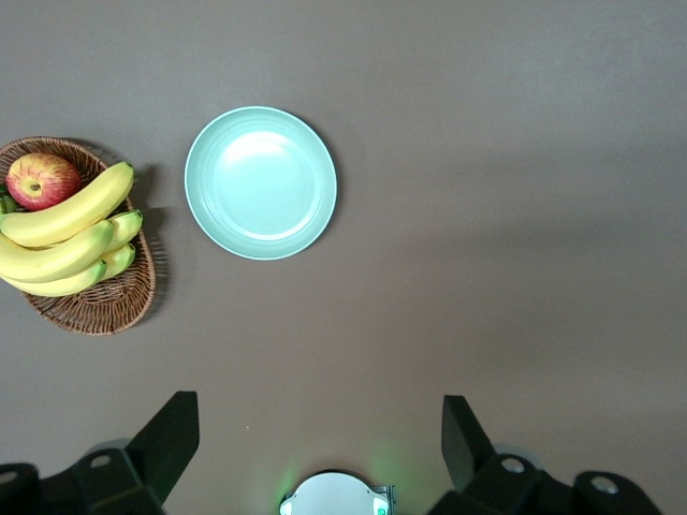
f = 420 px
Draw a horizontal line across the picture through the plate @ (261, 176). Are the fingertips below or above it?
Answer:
below
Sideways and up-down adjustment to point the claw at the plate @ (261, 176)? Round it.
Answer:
10 cm left, then 14 cm up
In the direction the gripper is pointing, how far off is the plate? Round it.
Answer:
41 cm
